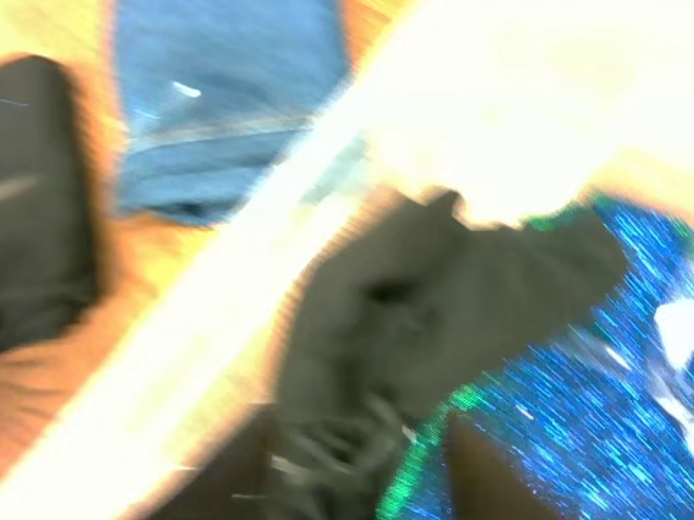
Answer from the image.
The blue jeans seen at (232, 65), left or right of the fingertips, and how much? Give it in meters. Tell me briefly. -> About 0.09 meters to the left.
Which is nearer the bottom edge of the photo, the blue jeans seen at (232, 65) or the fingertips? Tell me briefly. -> The fingertips are closer to the bottom edge than the blue jeans seen at (232, 65).
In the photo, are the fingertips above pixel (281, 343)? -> No.
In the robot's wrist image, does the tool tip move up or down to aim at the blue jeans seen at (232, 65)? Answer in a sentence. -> Shift up, then it points at the blue jeans seen at (232, 65).
